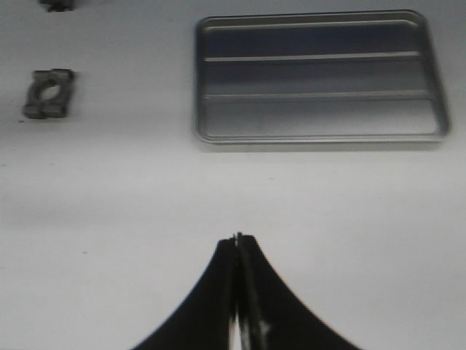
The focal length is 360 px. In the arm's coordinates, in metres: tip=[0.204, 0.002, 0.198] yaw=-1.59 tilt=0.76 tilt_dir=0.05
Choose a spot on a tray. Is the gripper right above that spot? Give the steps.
Tray: pixel (350, 76)
Where the gripper would land: (256, 297)
Gap right in the image ≈ 0.103 m
Gap up in the image ≈ 0.204 m
Image right, in the arm's axes = (cos(yaw), sin(yaw)) = (cos(-1.59), sin(-1.59)) = (-0.019, -1.000)
Image up, in the arm's axes = (-sin(yaw), cos(yaw)) = (1.000, -0.019)
Move = gap right · image right + gap up · image up = 0.103 · (-0.019, -1.000) + 0.204 · (1.000, -0.019) = (0.202, -0.107) m
New position = tip + move = (0.204, 0.002) + (0.202, -0.107) = (0.406, -0.105) m
Distance to move = √(0.202² + (-0.107)²) = 0.229 m
Lined up (within 0.02 m)? 0.229 ≥ 0.02, so no
